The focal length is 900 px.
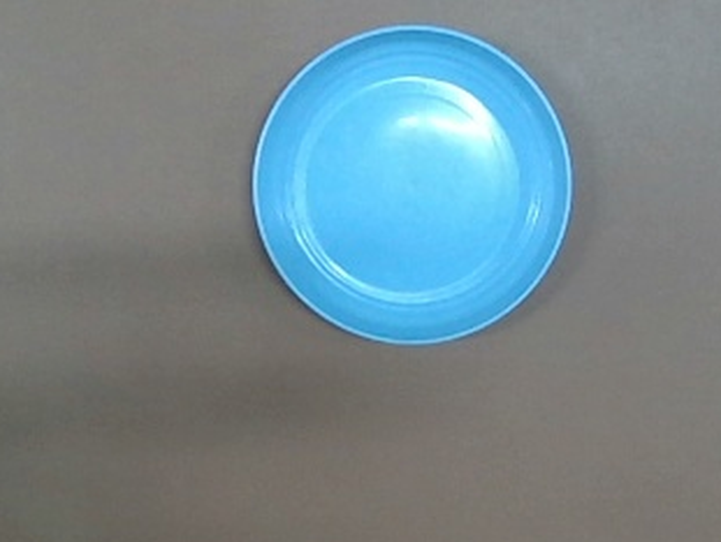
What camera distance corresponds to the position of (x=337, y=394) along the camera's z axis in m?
0.60

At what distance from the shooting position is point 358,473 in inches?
23.97

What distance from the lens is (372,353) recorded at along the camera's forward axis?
0.60m

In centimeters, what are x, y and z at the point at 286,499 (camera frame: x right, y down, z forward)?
(-5.0, 15.6, 61.5)

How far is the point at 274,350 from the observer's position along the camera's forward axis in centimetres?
60.1

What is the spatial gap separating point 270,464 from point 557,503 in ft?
0.65

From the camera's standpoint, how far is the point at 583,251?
1.888 feet

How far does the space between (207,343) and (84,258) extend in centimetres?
9.8

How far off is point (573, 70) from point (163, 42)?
0.851 ft

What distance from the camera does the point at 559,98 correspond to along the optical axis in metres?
0.56

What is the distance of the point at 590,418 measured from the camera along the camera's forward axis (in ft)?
1.94

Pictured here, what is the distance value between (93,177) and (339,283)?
0.17 m

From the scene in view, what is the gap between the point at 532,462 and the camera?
1.964 feet

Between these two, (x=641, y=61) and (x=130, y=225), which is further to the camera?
(x=130, y=225)

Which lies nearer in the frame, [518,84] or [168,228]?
[518,84]

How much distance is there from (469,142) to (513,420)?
18.7 centimetres

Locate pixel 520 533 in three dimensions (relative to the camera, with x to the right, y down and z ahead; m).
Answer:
(0.110, 0.180, 0.606)

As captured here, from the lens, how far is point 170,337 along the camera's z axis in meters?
0.60

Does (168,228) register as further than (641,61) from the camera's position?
Yes

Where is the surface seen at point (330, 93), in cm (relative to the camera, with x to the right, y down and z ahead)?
(-1.8, -11.1, 56.5)

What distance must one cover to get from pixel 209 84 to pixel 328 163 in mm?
90
